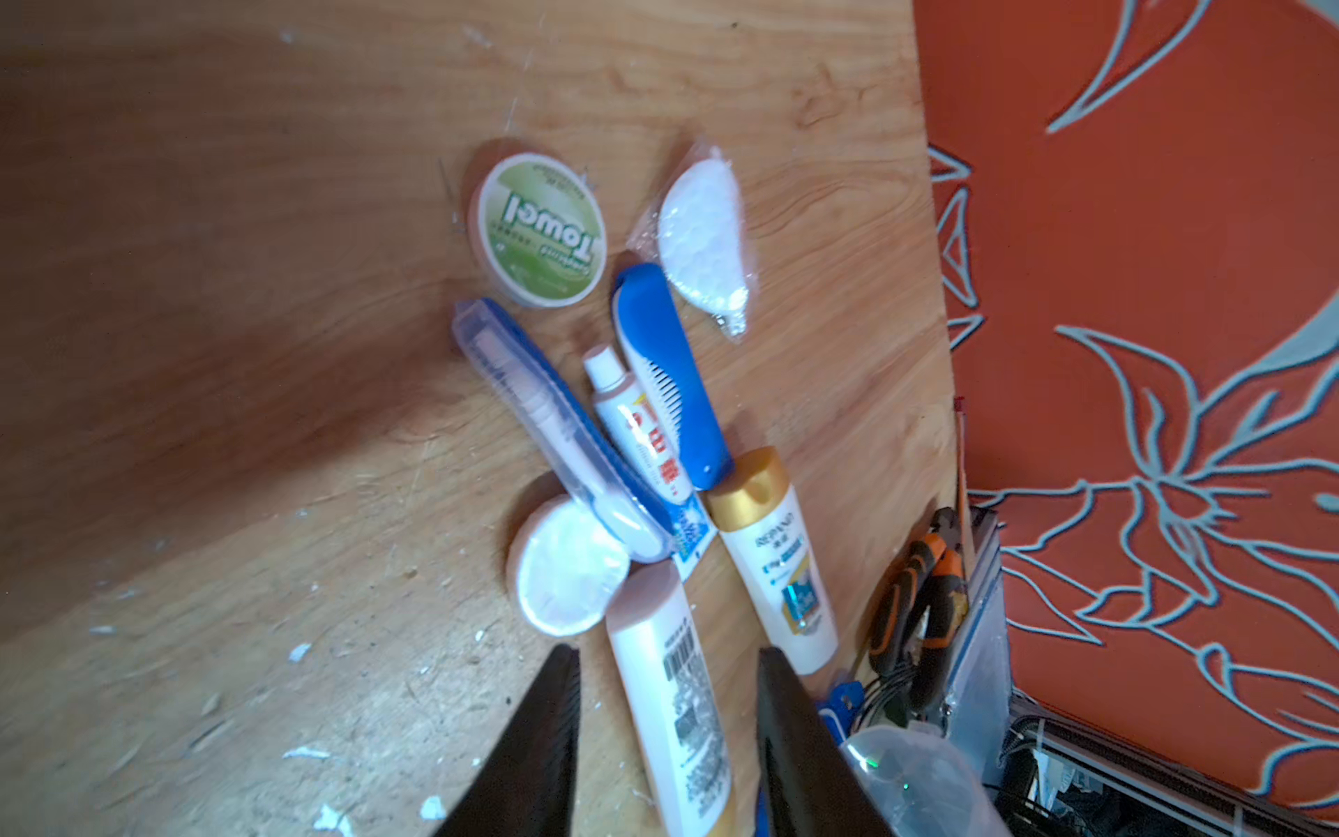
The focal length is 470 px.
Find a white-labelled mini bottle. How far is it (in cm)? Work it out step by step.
Position in the image: (675, 716)
Endpoints: (631, 713), (712, 690)
Span in pixels = sqrt((712 - 631)^2 + (713 - 690)^2) = 84 px
True span: about 3.4 cm
Depth = focal length * true span / span in pixels = 470 * 3.4 / 84 = 19.0 cm
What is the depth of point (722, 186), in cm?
20.3
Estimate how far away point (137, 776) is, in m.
0.104
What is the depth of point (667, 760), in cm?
17.8
